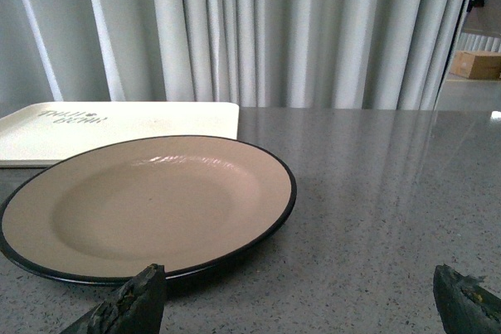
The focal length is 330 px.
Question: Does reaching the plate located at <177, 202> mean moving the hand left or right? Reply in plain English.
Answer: Relative to the gripper, the plate located at <177, 202> is on the left.

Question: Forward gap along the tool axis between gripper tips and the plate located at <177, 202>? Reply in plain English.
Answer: Looking down the gripper's axis, the fingertips are behind the plate located at <177, 202> by 0.192 m.

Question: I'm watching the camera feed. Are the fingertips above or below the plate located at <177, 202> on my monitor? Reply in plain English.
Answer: In the photo, the fingertips are below the plate located at <177, 202>.

